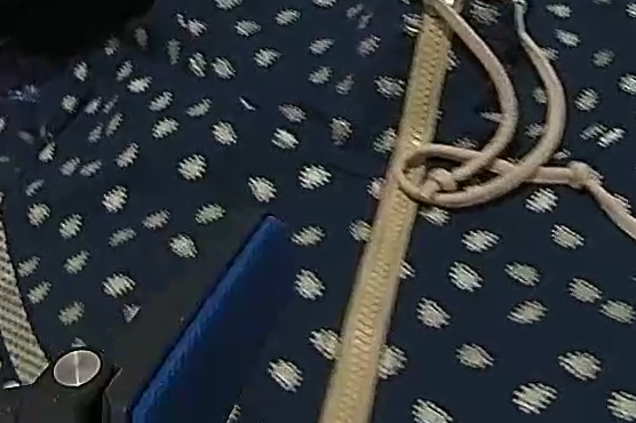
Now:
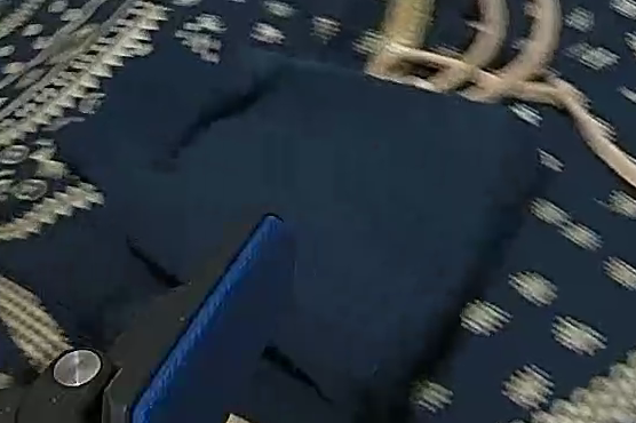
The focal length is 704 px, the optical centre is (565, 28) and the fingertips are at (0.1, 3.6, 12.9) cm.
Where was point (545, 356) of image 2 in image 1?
out of view
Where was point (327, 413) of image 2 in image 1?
out of view
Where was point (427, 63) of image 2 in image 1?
[446, 156]
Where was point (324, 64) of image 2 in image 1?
[343, 165]
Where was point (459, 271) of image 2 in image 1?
[506, 356]
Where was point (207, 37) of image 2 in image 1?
[222, 145]
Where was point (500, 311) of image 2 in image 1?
[550, 389]
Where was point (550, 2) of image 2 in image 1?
[555, 86]
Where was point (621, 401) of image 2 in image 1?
out of view
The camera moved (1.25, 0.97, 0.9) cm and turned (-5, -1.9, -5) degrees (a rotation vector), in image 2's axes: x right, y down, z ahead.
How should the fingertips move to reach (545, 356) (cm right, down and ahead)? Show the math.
Same point in image 1: out of view, so can't triangulate
Depth by eye ≈ 17.8 cm
Right of the camera ≈ -0.6 cm
Down from the camera ≈ 9.0 cm
From the fingertips = (right, down, depth) - fingertips = (-0.6, 9.0, 17.8) - (0.1, 3.6, 12.9) = (-0.7, 5.4, 4.9) cm
Between the fingers? no
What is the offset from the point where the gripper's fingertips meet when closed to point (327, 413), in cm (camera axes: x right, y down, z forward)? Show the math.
Same point in image 1: out of view, so can't triangulate
Depth by eye ≈ 16.2 cm
Right of the camera ≈ -6.4 cm
Down from the camera ≈ 10.4 cm
From the fingertips = (right, down, depth) - fingertips = (-6.4, 10.4, 16.2) - (0.1, 3.6, 12.9) = (-6.5, 6.8, 3.3) cm
Between the fingers? no
